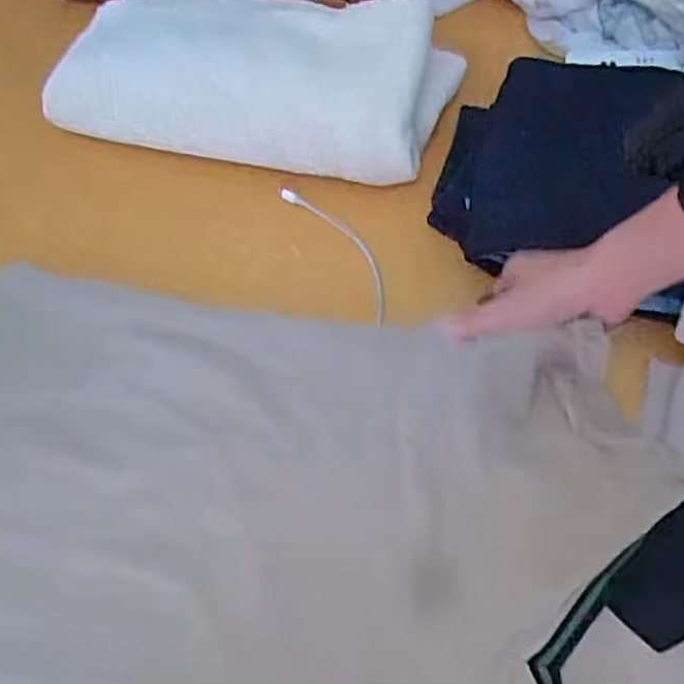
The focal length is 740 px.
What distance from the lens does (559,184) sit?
22.98 inches

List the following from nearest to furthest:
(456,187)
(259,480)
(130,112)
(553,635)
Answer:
(553,635) < (259,480) < (456,187) < (130,112)

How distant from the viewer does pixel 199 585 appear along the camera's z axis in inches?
19.82

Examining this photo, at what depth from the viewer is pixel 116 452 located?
56.8 cm

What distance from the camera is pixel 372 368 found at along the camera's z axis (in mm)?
549

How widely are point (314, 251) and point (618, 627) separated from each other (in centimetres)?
37.0

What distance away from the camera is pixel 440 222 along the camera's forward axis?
0.625 meters

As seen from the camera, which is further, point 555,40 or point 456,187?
point 555,40

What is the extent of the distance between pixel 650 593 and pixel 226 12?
1.978ft

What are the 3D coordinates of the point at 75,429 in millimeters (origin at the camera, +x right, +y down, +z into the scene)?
(-197, 64, 577)

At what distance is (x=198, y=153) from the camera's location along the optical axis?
69.5 centimetres

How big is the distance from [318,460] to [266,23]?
1.321 ft

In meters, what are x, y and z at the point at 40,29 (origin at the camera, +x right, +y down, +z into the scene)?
(-0.321, -0.337, 0.814)

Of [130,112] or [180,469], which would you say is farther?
[130,112]

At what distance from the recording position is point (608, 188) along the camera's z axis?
57.7 cm

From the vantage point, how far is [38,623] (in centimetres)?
51.0

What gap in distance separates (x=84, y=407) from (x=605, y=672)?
1.342 ft

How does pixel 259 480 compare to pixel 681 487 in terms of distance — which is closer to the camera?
pixel 681 487

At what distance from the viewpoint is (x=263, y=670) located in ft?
1.552

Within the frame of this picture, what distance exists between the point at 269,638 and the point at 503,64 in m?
0.584

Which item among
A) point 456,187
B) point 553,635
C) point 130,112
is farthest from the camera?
point 130,112

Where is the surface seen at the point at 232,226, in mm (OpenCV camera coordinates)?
(-92, -100, 643)
